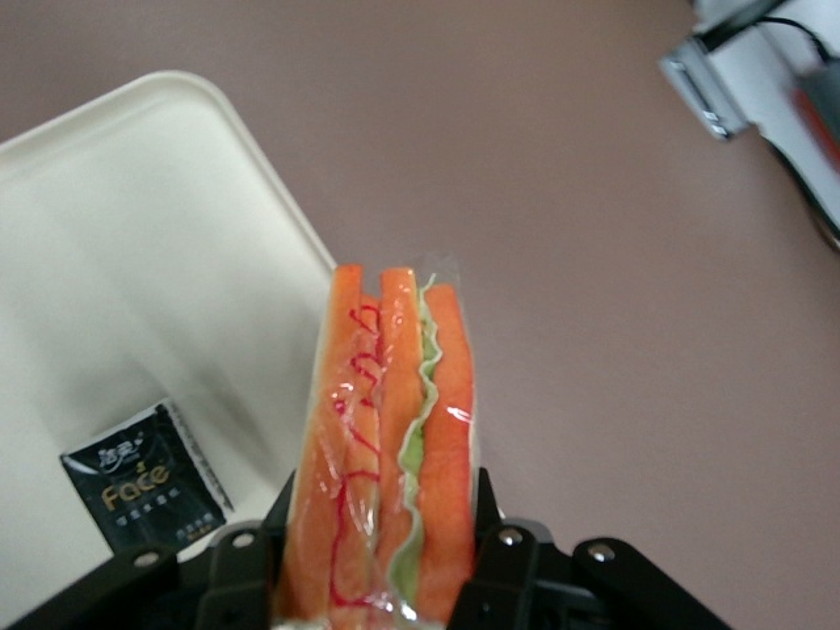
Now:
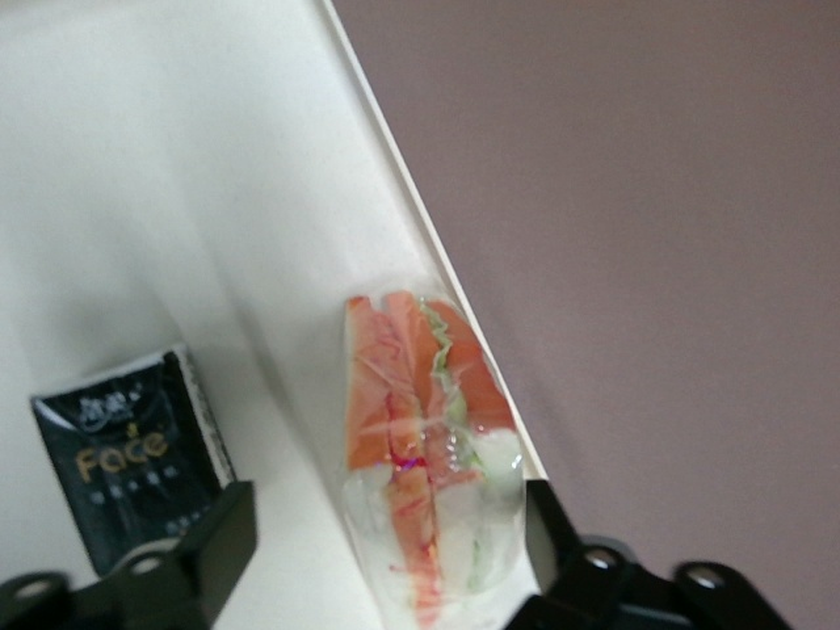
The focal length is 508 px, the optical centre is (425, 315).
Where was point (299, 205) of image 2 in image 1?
[241, 278]
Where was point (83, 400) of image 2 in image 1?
[100, 451]
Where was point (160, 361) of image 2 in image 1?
[154, 413]
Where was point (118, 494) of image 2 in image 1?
[137, 515]
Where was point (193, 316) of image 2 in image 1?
[172, 376]
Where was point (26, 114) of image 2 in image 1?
[20, 243]
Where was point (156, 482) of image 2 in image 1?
[164, 502]
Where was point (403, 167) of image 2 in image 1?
[316, 237]
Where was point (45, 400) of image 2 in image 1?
[71, 456]
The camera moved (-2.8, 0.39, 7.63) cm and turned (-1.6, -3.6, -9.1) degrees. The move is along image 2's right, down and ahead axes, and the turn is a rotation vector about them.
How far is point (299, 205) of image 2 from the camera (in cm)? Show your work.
In image 1: (241, 278)
Lens distortion: small
With the camera's turn undone = (241, 278) rotated by (1.6, 3.6, 9.1) degrees = (285, 239)
Disparity in y = 239 − 205 = 34 px
Pixels from centre = 239 − 315 = -76 px
Depth = (focal length × move down − pixels from centre × move ahead) / disparity = (508 × 0.39 − (-76) × 7.63) / 34 = (198.12 − (-579.88)) / 34 = 778 / 34 = 22.9 cm
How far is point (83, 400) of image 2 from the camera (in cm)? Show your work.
In image 1: (100, 451)
Lens distortion: small
With the camera's turn undone = (100, 451) rotated by (1.6, 3.6, 9.1) degrees = (130, 383)
Disparity in x = 130 − 83 = 47 px
Pixels from centre = 130 − 425 = -295 px
Depth = (focal length × move right − pixels from centre × move ahead) / disparity = (508 × (-2.8) − (-295) × 7.63) / 47 = (-1422.4 − (-2250.85)) / 47 = 828.45 / 47 = 17.6 cm
